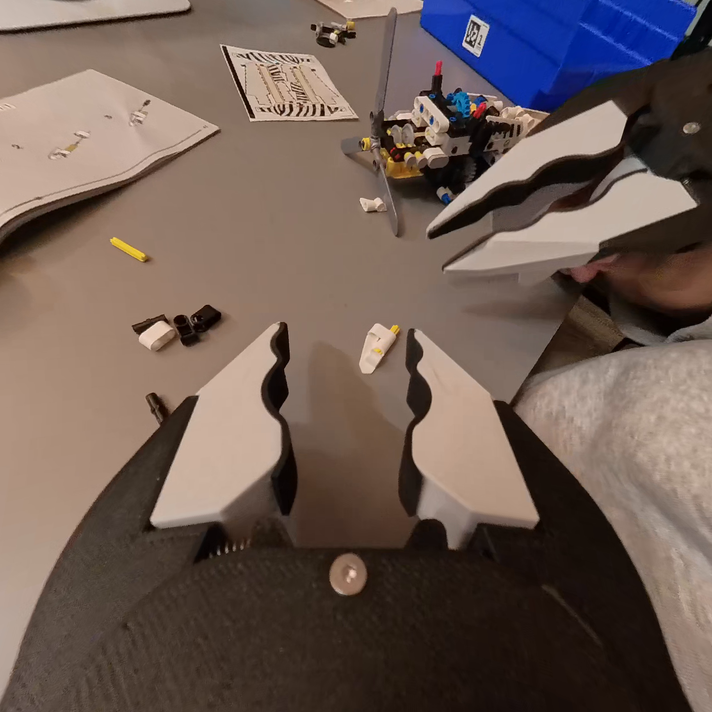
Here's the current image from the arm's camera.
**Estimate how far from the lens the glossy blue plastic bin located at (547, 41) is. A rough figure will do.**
35 centimeters.

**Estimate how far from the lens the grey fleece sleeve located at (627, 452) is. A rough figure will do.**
13 centimeters.

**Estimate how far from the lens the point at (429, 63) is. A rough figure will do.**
43 centimeters.

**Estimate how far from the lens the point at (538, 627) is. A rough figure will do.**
4 centimeters.

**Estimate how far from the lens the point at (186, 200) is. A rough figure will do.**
22 centimeters.

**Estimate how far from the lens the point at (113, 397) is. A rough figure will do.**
14 centimeters.

